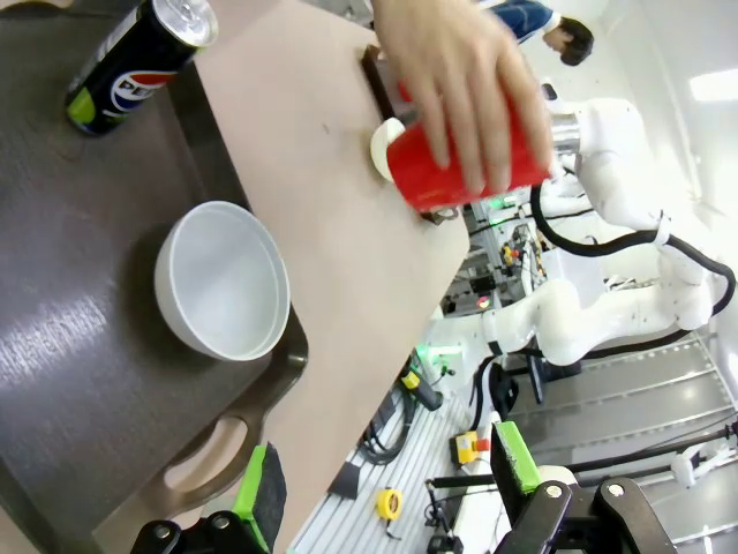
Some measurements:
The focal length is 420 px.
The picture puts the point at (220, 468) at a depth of 0.282 meters.
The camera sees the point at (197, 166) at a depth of 0.328 meters.
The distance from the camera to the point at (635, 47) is 3.129 meters.
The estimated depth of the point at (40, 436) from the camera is 0.171 meters.
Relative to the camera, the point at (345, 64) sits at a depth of 0.661 meters.
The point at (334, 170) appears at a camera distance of 0.547 meters.
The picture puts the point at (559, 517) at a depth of 0.073 meters.
